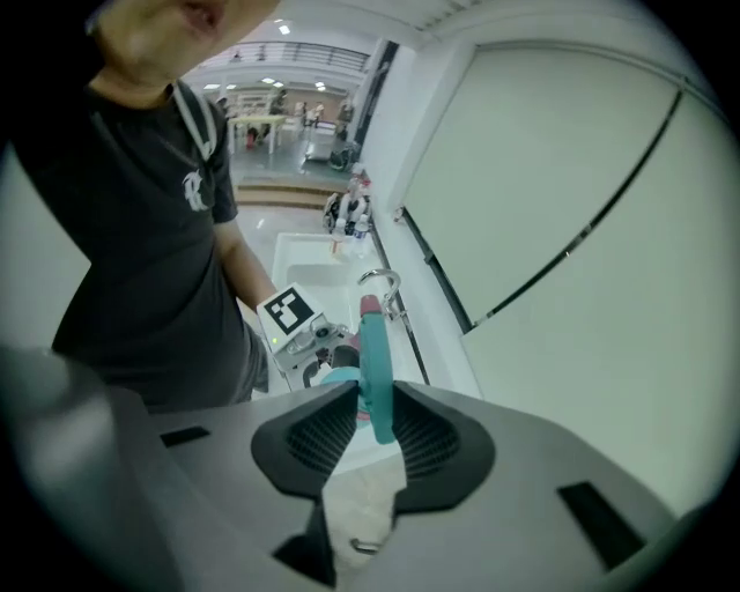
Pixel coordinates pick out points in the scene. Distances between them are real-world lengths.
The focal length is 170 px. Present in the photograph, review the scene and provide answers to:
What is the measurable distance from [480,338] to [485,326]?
95mm

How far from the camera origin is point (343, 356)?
265 millimetres

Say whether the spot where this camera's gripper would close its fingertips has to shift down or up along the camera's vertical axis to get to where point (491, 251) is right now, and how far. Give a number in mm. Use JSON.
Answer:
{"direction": "up", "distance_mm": 355}

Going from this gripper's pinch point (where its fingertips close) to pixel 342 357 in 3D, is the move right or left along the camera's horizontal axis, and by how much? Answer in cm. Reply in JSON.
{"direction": "left", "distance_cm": 4.2}

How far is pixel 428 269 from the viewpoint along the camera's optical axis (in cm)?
170.7

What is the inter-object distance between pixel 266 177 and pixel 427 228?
9.078ft

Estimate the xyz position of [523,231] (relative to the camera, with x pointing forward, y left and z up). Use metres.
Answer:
(0.811, -0.882, 0.379)

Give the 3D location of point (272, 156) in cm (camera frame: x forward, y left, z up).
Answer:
(277.7, 212.9, 292.6)

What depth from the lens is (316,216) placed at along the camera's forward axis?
2.336m

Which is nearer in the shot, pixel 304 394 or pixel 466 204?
pixel 304 394

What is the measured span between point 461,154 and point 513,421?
5.956ft

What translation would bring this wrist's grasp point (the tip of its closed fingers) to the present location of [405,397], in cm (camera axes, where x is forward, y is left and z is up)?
(-1.6, -2.5, -0.4)

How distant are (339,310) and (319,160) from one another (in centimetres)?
380.9

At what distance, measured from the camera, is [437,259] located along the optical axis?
156.6cm

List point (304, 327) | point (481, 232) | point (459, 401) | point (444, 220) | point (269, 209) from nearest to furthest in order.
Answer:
point (459, 401) < point (304, 327) < point (481, 232) < point (444, 220) < point (269, 209)

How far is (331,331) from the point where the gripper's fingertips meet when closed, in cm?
15.7

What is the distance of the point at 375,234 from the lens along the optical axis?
2.368 meters

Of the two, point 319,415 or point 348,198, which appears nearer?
point 319,415

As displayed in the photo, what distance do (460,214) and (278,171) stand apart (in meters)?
3.136

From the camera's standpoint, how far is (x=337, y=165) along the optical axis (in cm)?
295.7

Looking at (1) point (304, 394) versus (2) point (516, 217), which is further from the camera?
(2) point (516, 217)

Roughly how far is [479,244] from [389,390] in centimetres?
134.0

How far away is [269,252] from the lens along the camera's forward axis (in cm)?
175.6

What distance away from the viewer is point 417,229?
1.947m

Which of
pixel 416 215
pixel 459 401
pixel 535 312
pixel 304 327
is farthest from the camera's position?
pixel 416 215

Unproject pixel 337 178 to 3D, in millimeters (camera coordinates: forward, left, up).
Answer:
(2828, 677, 2163)

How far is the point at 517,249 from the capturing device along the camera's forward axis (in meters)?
0.859
